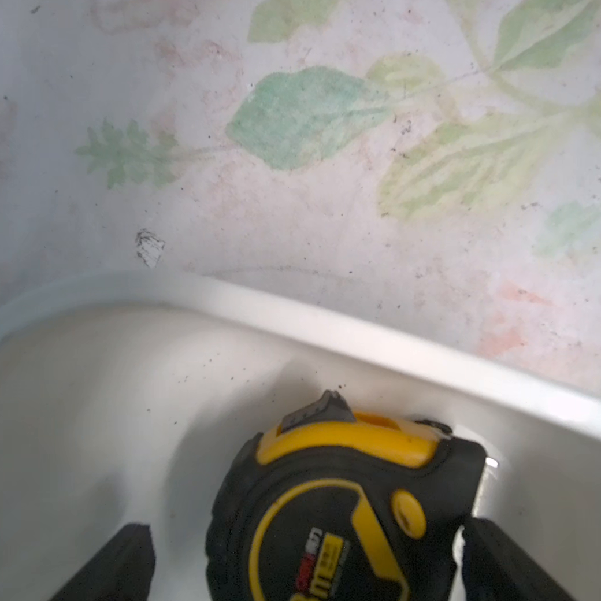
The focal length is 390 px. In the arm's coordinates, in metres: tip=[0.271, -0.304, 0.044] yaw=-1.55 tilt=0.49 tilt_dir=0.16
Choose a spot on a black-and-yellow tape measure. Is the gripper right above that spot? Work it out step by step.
Black-and-yellow tape measure: pixel (338, 523)
Spot straight below the gripper: (304, 527)
Error right in the image ≈ 0.008 m
Error up in the image ≈ 0.006 m
Image right, in the arm's axes = (cos(yaw), sin(yaw)) = (cos(-1.55), sin(-1.55)) = (0.021, -1.000)
Image up, in the arm's axes = (-sin(yaw), cos(yaw)) = (1.000, 0.021)
Move = error right × image right + error up × image up = 0.008 × (0.021, -1.000) + 0.006 × (1.000, 0.021) = (0.006, -0.008) m
Goal = tip + move = (0.271, -0.304) + (0.006, -0.008) = (0.277, -0.312) m
Distance to move = √(0.006² + (-0.008)²) = 0.010 m
Lined up (within 0.02 m)? 0.010 < 0.02, so yes
